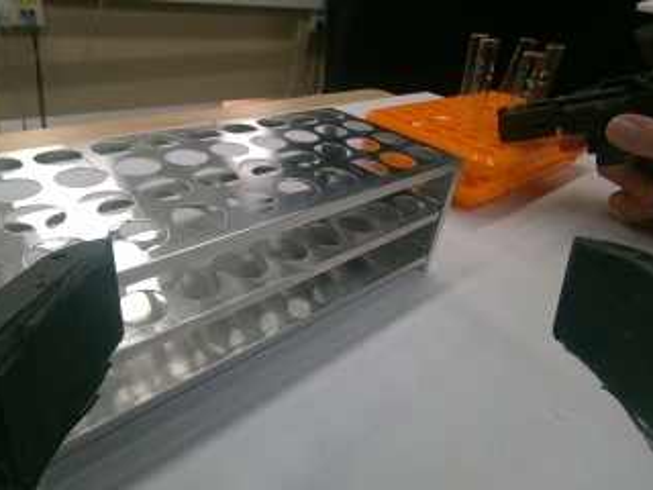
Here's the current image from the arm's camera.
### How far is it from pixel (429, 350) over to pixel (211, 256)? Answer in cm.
12.7cm

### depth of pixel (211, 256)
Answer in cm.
14.6cm

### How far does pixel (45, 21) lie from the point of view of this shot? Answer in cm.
122.8cm

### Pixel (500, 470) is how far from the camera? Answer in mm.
173mm

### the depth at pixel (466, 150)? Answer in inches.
13.5in

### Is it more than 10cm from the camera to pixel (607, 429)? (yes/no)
yes

